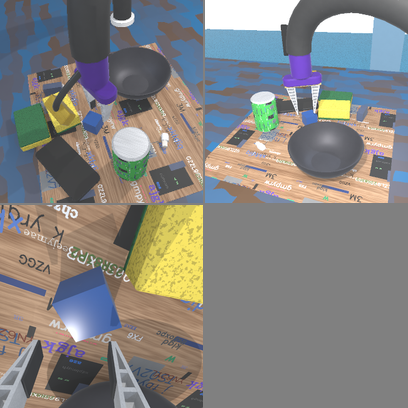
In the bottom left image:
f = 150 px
distance camera to the surface at (188,241): 0.087 m
the surface at (51,379) behind the surface at (86,288) (depth): 0.103 m
the surface at (126,276) vs the cube at (86,305) closest: The cube at (86,305)
the surface at (17,242)/the surface at (172,302) closer to camera: The surface at (17,242)
the surface at (176,388) z-depth: 0.234 m
